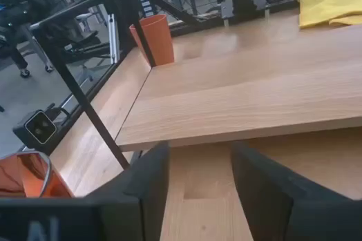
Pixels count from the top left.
Question: Report fingertip-to-red-brown tumbler near (20, 175) range. Measure in centimetres.
Answer: ~13.9 centimeters.

